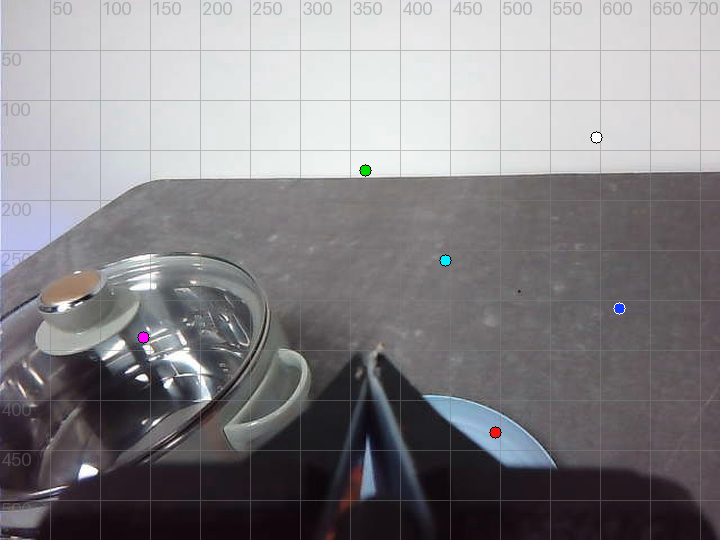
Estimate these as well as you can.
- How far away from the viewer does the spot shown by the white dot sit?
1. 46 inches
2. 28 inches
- 2
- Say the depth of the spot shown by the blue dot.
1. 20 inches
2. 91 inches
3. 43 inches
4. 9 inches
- 1
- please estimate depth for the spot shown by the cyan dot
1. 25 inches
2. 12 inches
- 1
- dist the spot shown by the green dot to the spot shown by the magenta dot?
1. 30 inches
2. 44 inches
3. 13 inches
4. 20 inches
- 4
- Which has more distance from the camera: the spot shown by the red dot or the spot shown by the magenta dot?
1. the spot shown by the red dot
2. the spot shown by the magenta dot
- 2
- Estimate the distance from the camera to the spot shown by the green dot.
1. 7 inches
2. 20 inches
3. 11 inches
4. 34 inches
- 4
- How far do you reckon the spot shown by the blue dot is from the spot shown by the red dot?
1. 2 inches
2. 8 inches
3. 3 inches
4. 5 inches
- 2
